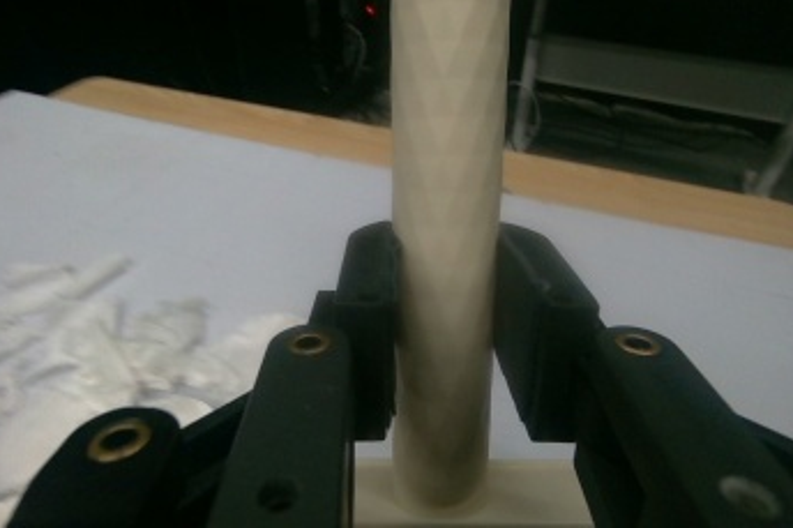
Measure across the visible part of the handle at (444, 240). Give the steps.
True span ≈ 1.8 cm
Opposite edges: (399, 240), (494, 240)
Span in pixels = 494 − 399 = 95 px
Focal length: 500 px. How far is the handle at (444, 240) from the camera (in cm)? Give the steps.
Depth = focal length × true span ÷ span in pixels = 500 × 1.8 ÷ 95 = 9.5 cm
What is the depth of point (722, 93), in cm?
136.8
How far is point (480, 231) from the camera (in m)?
0.093
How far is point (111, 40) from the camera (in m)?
1.208
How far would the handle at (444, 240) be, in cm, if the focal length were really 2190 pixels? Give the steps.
Depth = focal length × true span ÷ span in pixels = 2190 × 1.8 ÷ 95 = 41.5 cm
